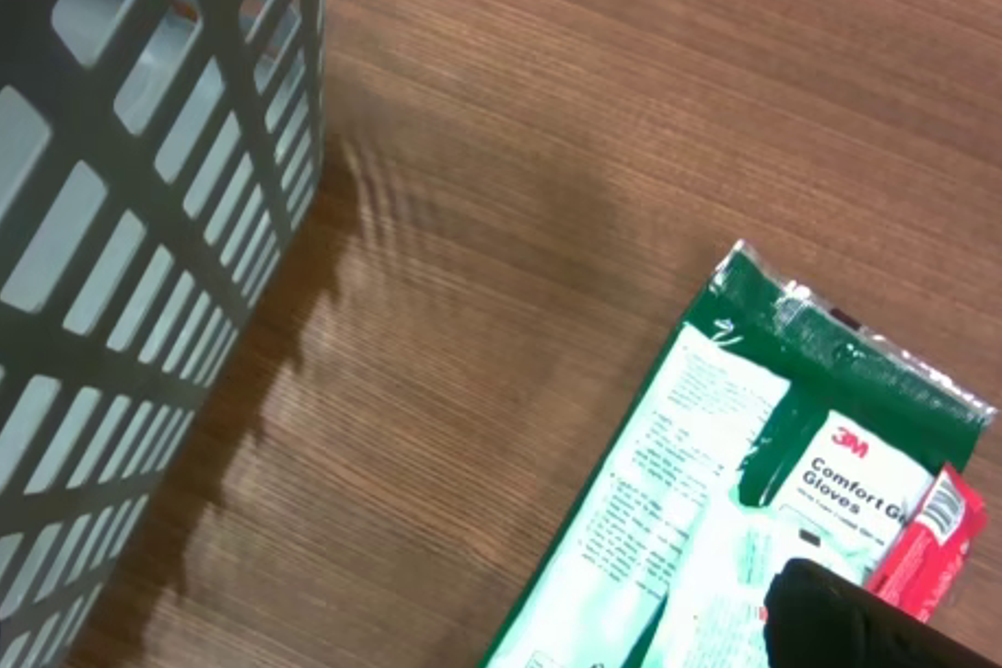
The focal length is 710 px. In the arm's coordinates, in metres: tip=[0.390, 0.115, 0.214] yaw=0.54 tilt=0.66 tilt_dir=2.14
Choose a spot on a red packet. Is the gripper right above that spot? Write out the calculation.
Red packet: at (913, 579)
Going straight down, the gripper lands at: (408, 531)
Offset right in the image ≈ 0.208 m
Offset up in the image ≈ -0.017 m
Image right, in the arm's axes = (cos(yaw), sin(yaw)) = (cos(0.54), sin(0.54)) = (0.858, 0.514)
Image up, in the arm's axes = (-sin(yaw), cos(yaw)) = (-0.514, 0.858)
Move = offset right × image right + offset up × image up = 0.208 × (0.858, 0.514) + (-0.017) × (-0.514, 0.858) = (0.187, 0.092) m
Goal = tip + move = (0.390, 0.115) + (0.187, 0.092) = (0.577, 0.207) m
Distance to move = √(0.187² + 0.092²) = 0.208 m
Lined up (within 0.02 m)? 0.208 ≥ 0.02, so no
